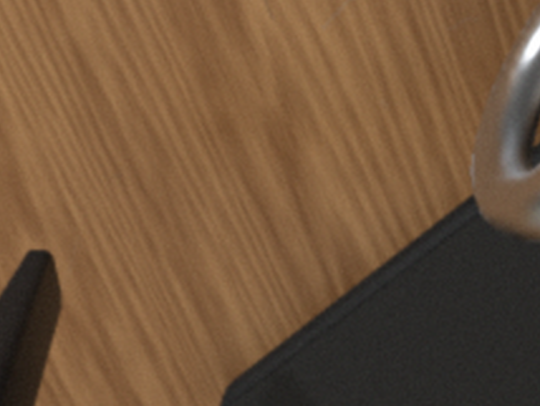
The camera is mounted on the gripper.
How much distance separates the camera from the surface at <369, 21>?
18.3 cm

Identify whichever of the surface at <407, 74> and the surface at <142, 404> lies farther from the camera.
the surface at <142, 404>

So how far away from us is the surface at <281, 117> in this picture?
19.4 cm

Distance, the surface at <281, 117> to the surface at <369, 21>?
2.9 cm

Could you work out the distance between the surface at <526, 394> and the surface at <407, 74>?
7.9 cm

distance from camera to the surface at <399, 321>?
20.2 cm

